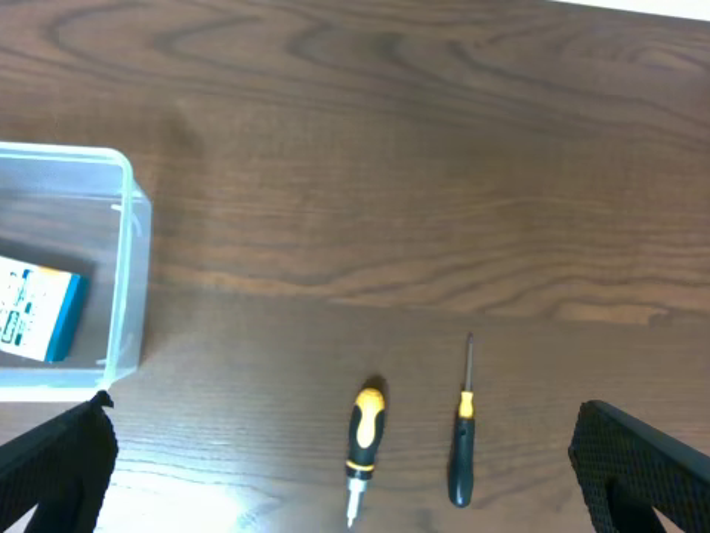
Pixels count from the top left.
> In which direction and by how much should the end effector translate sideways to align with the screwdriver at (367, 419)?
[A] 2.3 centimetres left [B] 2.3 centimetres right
B
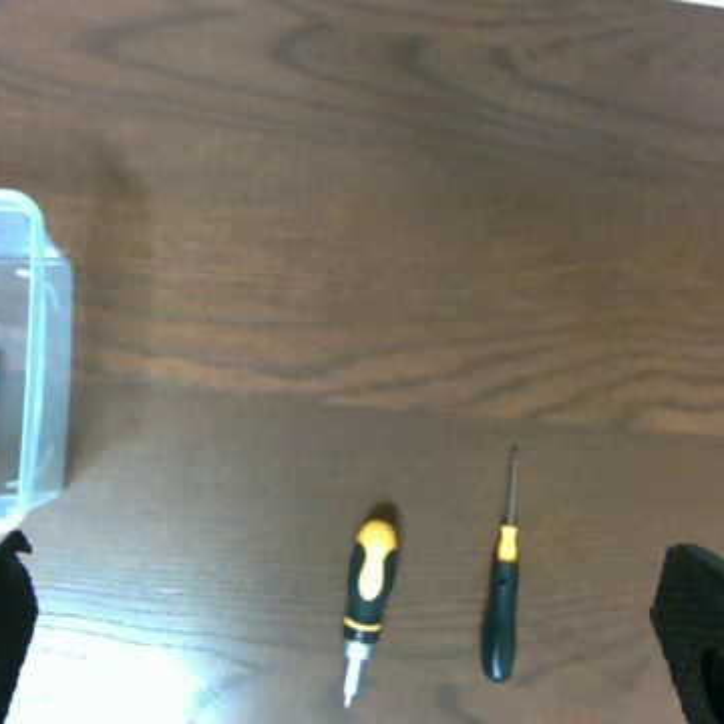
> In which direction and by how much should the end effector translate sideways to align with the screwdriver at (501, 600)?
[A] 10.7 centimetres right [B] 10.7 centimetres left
A
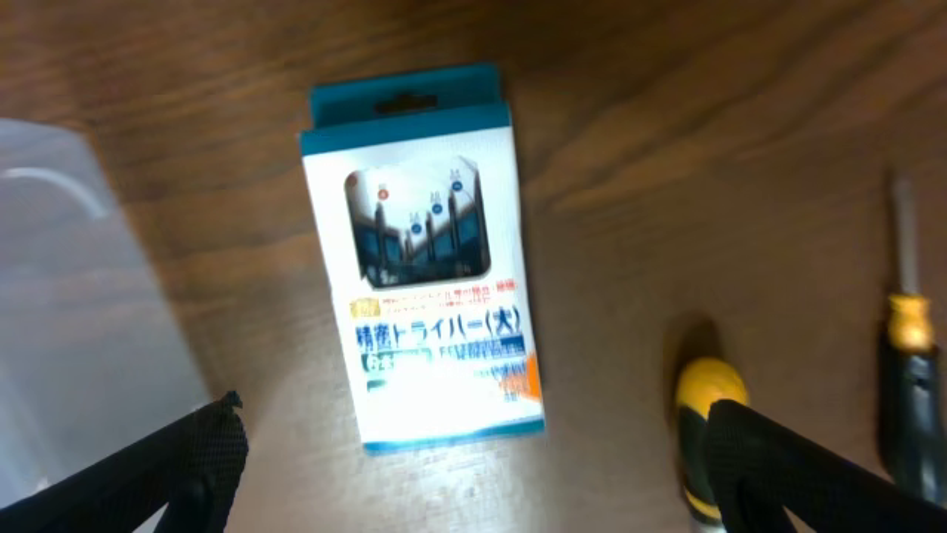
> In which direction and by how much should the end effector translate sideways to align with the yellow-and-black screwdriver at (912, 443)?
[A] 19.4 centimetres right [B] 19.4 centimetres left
A
